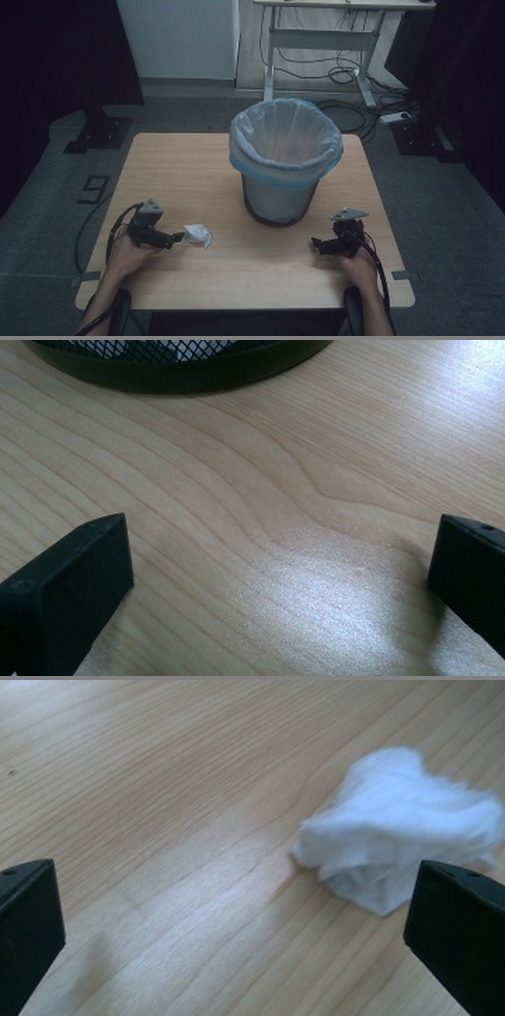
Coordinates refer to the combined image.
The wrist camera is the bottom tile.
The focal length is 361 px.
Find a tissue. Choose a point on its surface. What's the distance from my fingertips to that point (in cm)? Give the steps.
Where the fingertips would meet: pixel (243, 885), depth: about 11.2 cm
Tissue: pixel (398, 843), depth: about 9.9 cm
Ahead = object depth - fingertip depth = 9.9 - 11.2 = -1.3 cm
Right of the fingertips: about 4.2 cm
Down from the fingertips: about -1.2 cm
Distance = sqrt(ahead^2 + right^2 + down^2) = sqrt((-1.3)^2 + 4.2^2 + (-1.2)^2) = 4.6 cm
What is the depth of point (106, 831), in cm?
13.7
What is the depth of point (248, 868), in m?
0.133
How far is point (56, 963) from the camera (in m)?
0.115
